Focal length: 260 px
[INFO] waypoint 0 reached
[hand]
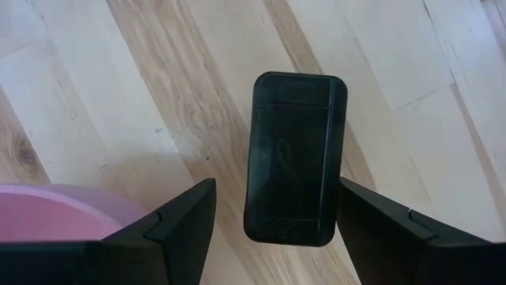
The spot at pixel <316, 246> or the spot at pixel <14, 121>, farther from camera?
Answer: the spot at pixel <14, 121>
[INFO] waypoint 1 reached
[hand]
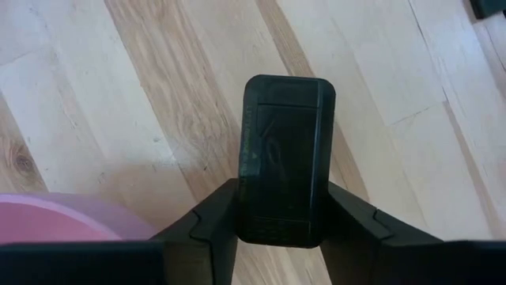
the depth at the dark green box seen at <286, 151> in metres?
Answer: 0.085m
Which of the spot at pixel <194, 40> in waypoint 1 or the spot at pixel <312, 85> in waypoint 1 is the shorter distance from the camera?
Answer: the spot at pixel <312, 85> in waypoint 1
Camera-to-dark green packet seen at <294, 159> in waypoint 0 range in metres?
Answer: 0.083m
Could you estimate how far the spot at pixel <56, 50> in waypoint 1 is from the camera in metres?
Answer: 0.169m
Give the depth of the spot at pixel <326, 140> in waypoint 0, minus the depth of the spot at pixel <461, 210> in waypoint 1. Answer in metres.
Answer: -0.084m
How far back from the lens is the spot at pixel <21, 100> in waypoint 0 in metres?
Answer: 0.169m
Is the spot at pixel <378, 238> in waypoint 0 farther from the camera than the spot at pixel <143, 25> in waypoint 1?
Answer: no
